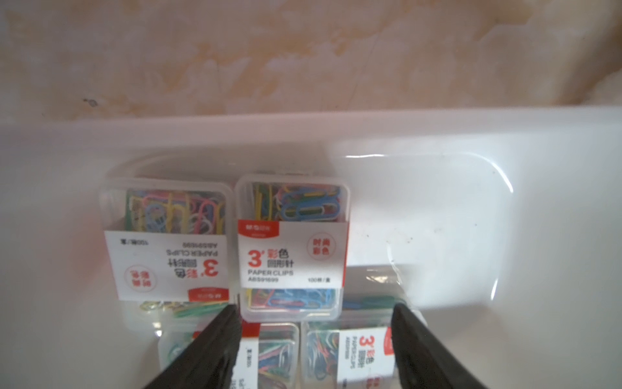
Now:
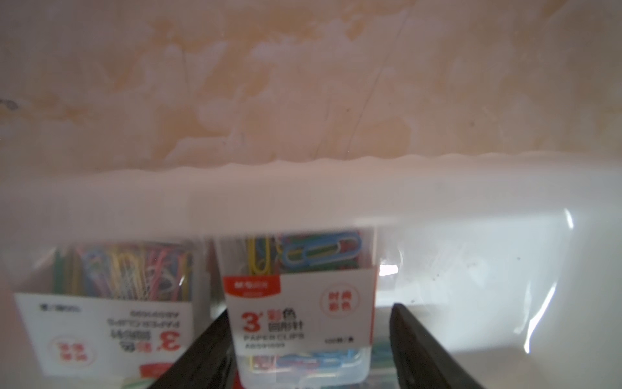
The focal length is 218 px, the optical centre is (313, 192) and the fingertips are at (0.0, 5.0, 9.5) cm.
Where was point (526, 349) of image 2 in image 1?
[490, 305]
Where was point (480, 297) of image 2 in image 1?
[447, 259]
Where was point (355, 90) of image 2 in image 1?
[341, 92]
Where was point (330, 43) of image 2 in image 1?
[322, 58]
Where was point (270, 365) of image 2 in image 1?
[264, 304]
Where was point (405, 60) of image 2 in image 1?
[377, 70]
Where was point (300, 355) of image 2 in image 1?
[289, 291]
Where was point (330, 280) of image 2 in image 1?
[315, 229]
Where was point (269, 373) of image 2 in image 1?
[264, 311]
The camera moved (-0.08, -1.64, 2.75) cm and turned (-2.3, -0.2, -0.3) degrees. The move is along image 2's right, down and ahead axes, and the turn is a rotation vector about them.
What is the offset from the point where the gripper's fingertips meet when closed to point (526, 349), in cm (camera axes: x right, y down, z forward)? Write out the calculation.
In image 1: (490, 305)
Lens distortion: small
Without the rotation = (490, 305) rotated by (2.3, 0.2, 0.3) degrees = (487, 295)
Parallax in y = 295 - 349 = -54 px
Pixels from centre = 295 - 192 = 103 px
Depth = (focal length · move down - pixels from centre · move ahead) / parallax = (218 · (-1.64) - 103 · 2.75) / (-54) = (-357.52 - 283.25) / (-54) = -640.77 / (-54) = 11.9 cm
Right of the camera ≈ 11.7 cm
Down from the camera ≈ 8.0 cm
From the fingertips = (right, down, depth) - fingertips = (11.7, 8.0, 11.9) - (0.0, 5.0, 9.5) = (11.7, 3.0, 2.4) cm
Is that point where the fingertips would close? no
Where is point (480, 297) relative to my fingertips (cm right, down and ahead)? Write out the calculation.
In image 1: (447, 259)
Lens distortion: small
Without the rotation = (447, 259) rotated by (2.3, 0.2, 0.3) degrees = (446, 250)
Parallax in y = 250 - 297 = -47 px
Pixels from centre = 250 - 192 = 58 px
Depth = (focal length · move down - pixels from centre · move ahead) / parallax = (218 · (-1.64) - 58 · 2.75) / (-47) = (-357.52 - 159.5) / (-47) = -517.02 / (-47) = 11.0 cm
Right of the camera ≈ 8.4 cm
Down from the camera ≈ 5.0 cm
From the fingertips = (right, down, depth) - fingertips = (8.4, 5.0, 11.0) - (0.0, 5.0, 9.5) = (8.4, 0.0, 1.5) cm
Is that point where the fingertips would close? no
